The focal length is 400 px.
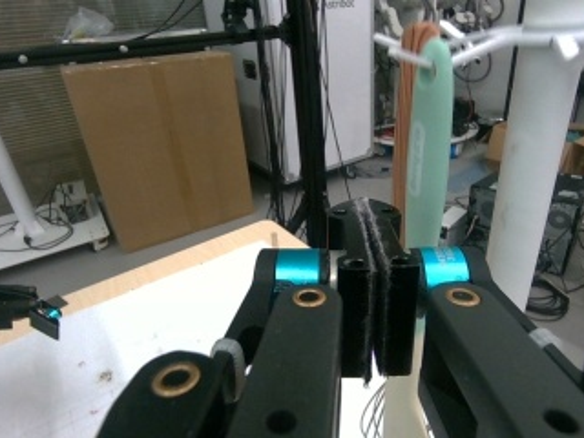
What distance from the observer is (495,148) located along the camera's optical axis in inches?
97.31

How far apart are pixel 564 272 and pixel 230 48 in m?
2.090

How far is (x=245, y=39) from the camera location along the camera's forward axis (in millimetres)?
1318

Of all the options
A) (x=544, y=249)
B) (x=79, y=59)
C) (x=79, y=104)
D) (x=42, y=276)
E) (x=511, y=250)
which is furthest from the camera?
(x=42, y=276)

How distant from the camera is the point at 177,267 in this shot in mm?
790

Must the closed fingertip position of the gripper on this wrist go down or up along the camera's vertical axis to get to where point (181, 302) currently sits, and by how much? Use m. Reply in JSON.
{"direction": "down", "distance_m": 0.134}

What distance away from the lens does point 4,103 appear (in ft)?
7.339

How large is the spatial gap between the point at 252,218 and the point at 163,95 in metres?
0.795

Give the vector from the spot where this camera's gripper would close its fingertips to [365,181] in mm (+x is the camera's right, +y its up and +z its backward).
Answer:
(476, 254, -2493)

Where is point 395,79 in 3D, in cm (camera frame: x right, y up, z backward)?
(80.4, 108.4, -302.2)

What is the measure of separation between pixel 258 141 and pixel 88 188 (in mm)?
1055

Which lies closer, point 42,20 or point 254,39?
point 254,39

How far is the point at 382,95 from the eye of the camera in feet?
9.984

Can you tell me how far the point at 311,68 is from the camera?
1408mm

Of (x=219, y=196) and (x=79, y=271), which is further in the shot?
(x=219, y=196)

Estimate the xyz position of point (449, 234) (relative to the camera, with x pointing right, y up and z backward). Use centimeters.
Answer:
(71.0, -7.0, -173.5)

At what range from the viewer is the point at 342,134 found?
8.290 ft

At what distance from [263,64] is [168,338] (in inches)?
43.50

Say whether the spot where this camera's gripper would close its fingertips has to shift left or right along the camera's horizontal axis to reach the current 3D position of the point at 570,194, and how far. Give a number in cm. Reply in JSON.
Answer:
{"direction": "right", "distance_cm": 107.0}

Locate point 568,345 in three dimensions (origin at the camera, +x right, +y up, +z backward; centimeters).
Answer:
(92.2, -42.4, -125.2)

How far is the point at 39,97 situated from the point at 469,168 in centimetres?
264.8

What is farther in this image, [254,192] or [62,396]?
[254,192]

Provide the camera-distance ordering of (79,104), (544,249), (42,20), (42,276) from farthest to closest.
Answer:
(42,20) > (42,276) > (79,104) > (544,249)

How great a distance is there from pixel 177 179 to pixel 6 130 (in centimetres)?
105.7

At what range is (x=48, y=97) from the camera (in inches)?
91.57

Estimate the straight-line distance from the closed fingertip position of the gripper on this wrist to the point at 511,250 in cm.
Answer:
8.0

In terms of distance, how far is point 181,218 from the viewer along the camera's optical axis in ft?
7.026
